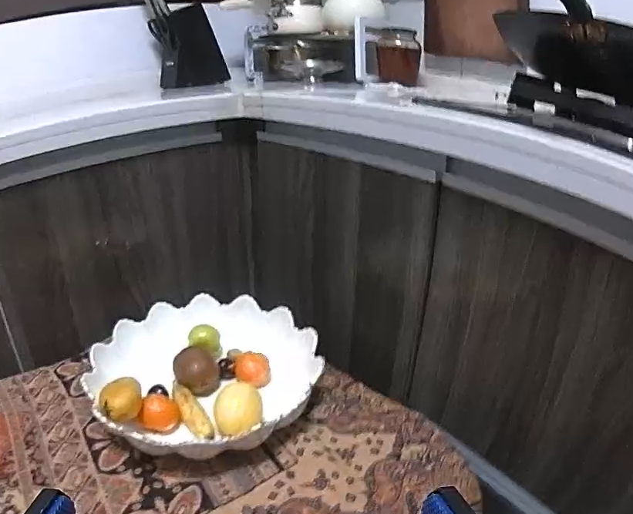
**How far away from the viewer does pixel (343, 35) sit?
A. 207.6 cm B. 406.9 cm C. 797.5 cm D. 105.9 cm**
D

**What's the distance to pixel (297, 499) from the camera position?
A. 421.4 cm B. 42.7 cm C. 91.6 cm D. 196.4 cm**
B

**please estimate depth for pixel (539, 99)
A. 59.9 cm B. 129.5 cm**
A

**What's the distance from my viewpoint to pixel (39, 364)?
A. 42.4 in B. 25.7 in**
B

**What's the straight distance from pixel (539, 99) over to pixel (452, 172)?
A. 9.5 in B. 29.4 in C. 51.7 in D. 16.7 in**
A

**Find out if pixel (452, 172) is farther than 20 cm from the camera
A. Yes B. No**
A

